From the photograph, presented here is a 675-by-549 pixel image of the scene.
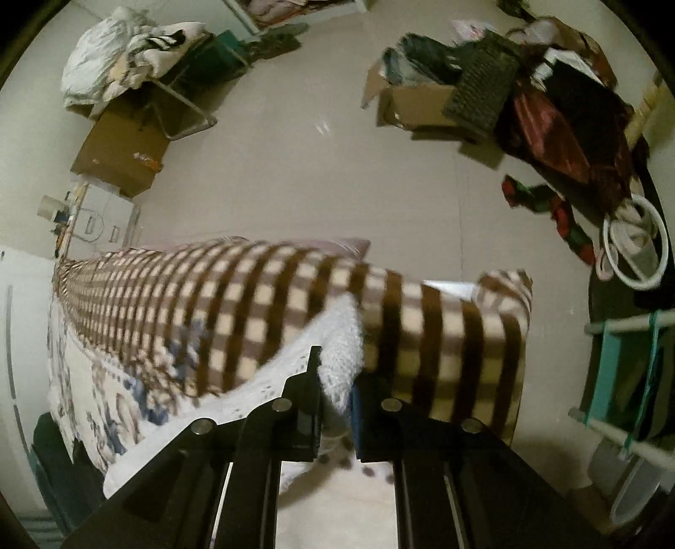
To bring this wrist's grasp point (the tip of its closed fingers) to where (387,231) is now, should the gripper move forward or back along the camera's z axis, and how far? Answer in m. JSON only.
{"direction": "forward", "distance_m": 0.485}

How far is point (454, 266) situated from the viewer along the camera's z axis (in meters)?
0.54

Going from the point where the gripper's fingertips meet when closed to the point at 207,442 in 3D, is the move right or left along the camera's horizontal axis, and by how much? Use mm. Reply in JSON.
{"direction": "left", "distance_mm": 38}

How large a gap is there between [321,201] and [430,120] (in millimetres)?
400

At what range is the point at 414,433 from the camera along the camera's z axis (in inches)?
2.52

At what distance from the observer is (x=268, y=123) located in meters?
0.87

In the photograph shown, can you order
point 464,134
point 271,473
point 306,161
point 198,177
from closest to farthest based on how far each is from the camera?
point 271,473
point 464,134
point 306,161
point 198,177

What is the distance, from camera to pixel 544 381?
38.5 cm

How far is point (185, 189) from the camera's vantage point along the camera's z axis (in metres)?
0.98

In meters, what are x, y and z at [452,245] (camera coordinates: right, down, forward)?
(0.271, -0.095, 0.552)

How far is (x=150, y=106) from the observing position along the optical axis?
3.031ft

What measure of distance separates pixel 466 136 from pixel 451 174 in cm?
16.2

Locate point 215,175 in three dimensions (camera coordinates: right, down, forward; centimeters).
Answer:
(-49.2, -45.5, 91.0)

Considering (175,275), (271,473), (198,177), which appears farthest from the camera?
(198,177)

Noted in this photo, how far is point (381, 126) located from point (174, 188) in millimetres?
988

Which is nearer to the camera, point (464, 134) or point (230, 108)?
point (464, 134)

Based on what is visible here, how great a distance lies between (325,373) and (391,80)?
0.72 metres

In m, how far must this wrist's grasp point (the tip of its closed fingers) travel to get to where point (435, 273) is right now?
0.48

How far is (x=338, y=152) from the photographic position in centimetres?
71.9

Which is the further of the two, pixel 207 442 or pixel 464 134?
pixel 464 134

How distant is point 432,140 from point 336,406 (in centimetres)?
76.5

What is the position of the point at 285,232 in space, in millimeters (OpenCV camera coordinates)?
(-142, -155, 718)

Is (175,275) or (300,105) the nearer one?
(175,275)

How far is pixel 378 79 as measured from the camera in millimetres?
555

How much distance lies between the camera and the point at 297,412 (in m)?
0.07

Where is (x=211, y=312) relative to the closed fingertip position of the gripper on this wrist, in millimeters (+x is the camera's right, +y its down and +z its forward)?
(-71, -22, 5)

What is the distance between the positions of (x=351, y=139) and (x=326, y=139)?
8.8 cm
